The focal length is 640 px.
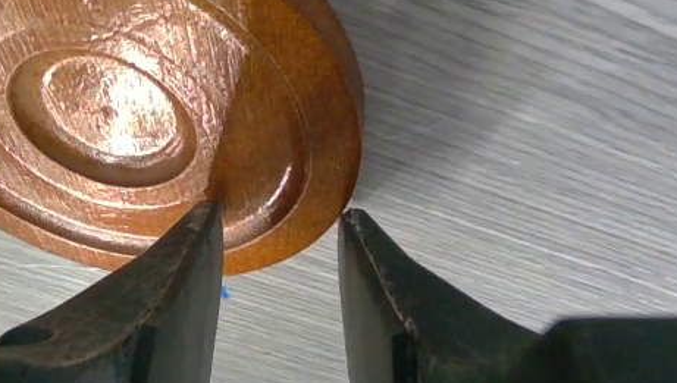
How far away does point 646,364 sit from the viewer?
0.034m

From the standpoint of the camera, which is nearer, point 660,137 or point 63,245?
point 660,137

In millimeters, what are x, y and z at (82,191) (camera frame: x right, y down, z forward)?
(-61, 0, 148)

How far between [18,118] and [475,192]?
0.341 ft

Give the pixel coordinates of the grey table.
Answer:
(632,75)

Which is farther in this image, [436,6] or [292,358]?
[292,358]

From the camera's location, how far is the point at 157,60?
0.116m

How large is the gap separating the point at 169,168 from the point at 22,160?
0.116 feet

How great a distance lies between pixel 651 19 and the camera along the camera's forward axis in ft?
0.370

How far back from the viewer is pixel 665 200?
0.149 meters

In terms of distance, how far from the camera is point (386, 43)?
0.120 meters

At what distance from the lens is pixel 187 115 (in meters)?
0.127

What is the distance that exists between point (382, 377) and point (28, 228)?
0.388 ft

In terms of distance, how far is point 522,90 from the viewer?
0.127 metres

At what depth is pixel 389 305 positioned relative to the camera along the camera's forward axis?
0.290 ft

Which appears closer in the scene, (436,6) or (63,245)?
(436,6)

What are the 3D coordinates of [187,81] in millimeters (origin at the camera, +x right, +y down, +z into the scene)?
(-29, -21, 120)

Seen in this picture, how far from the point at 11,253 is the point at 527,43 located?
16.3cm
